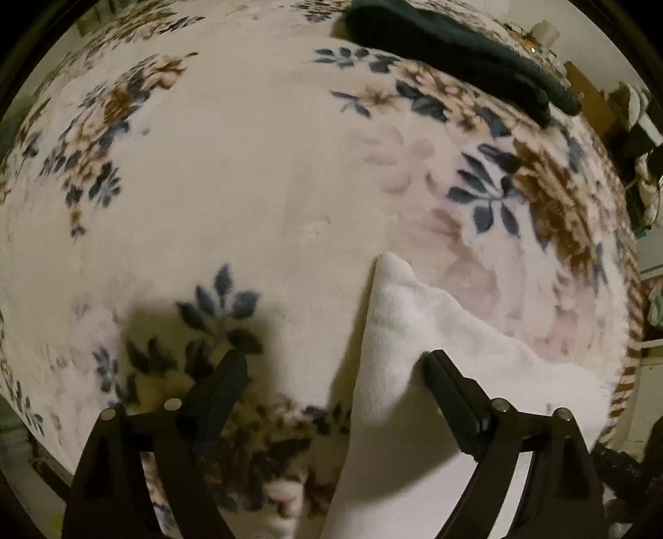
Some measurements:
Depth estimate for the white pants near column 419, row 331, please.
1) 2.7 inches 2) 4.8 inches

2

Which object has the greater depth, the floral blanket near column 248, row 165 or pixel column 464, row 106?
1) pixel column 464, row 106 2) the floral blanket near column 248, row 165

1

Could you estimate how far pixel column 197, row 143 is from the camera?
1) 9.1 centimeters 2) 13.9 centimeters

2

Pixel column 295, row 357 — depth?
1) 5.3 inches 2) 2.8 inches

1

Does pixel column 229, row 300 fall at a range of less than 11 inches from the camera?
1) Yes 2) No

1

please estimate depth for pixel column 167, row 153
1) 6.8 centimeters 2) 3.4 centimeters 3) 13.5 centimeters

3

